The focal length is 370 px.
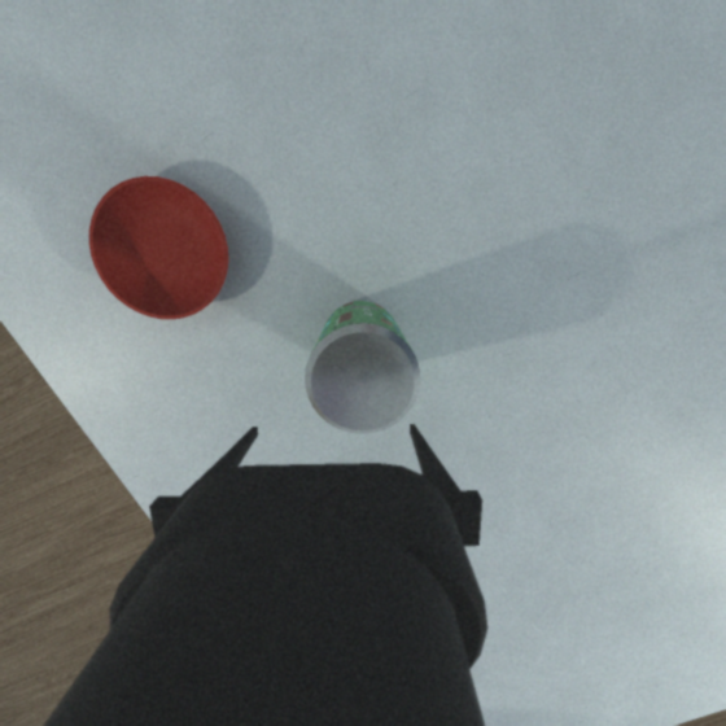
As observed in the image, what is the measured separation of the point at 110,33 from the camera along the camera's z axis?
26.3 centimetres

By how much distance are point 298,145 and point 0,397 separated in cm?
150.6

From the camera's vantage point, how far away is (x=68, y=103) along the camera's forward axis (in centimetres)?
27.4

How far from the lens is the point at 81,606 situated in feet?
4.795

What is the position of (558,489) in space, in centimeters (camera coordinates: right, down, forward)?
(19.4, 12.6, 36.9)

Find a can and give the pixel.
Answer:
[362, 370]

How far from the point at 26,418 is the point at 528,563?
155.5cm

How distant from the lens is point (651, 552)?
1.285 feet

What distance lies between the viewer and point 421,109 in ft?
0.913

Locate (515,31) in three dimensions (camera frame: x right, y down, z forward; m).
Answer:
(0.109, -0.237, 0.266)

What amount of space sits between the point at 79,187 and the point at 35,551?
67.35 inches

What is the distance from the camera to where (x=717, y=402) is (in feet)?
1.135

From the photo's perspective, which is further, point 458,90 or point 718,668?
point 718,668

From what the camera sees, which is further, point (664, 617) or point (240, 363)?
point (664, 617)

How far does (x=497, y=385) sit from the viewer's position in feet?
1.111

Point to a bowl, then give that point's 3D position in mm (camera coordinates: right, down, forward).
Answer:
[158, 248], at (-164, -92, 299)

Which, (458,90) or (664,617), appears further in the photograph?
(664,617)

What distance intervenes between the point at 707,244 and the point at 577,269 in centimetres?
10.7

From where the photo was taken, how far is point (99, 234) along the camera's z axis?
278 millimetres
